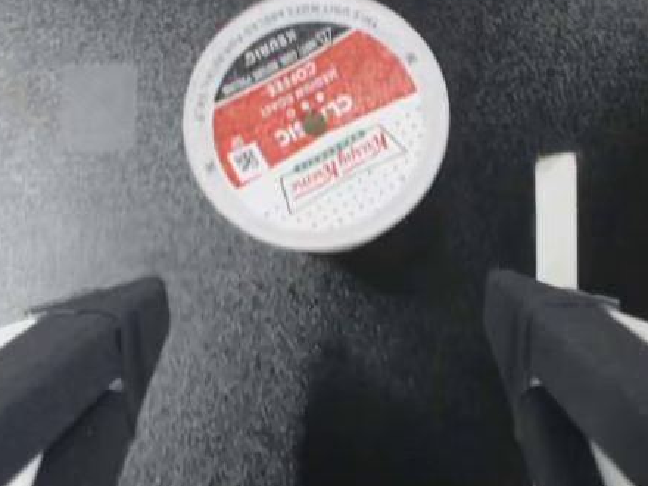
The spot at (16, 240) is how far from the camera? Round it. 22 centimeters.
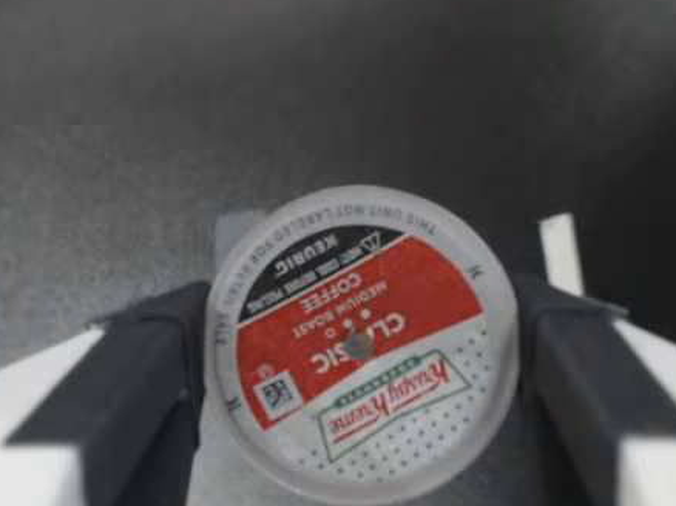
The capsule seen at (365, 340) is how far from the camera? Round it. 12 centimeters.
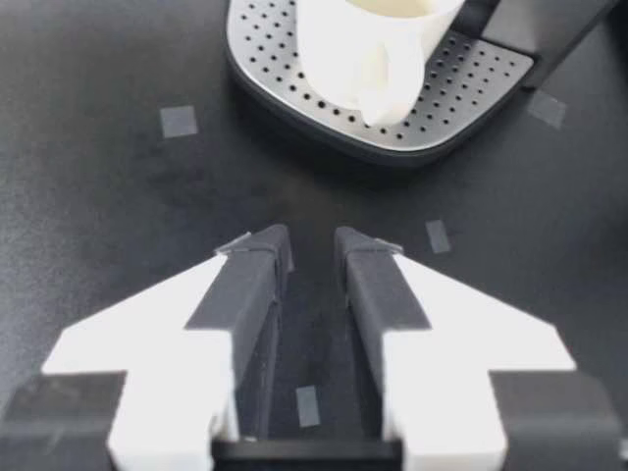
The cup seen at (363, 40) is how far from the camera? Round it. 27 centimeters.
